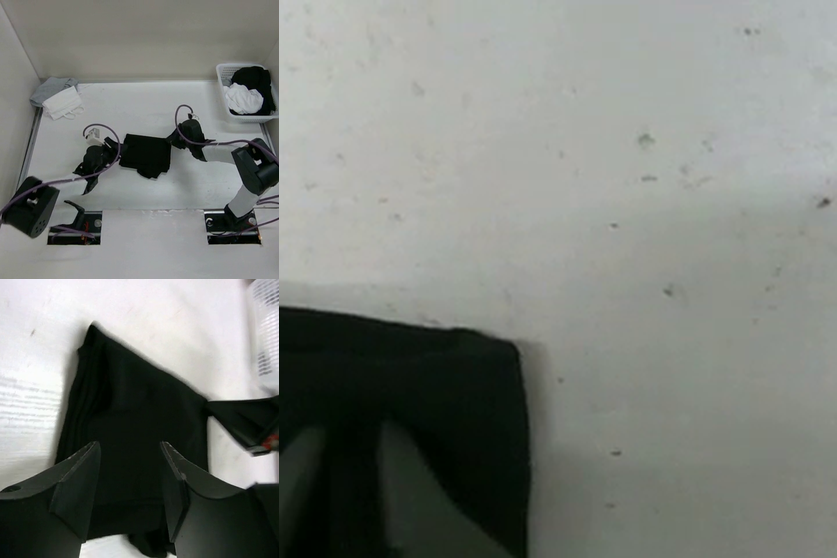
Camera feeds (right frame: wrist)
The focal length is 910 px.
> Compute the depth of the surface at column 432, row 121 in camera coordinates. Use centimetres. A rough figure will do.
16 centimetres
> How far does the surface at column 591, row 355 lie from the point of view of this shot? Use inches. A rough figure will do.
6 inches
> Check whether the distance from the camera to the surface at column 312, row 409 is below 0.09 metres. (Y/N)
N
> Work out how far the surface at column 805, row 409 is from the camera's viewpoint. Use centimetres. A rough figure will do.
13 centimetres
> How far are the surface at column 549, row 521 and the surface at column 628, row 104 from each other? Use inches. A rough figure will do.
3 inches
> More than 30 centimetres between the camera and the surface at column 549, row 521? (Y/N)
N
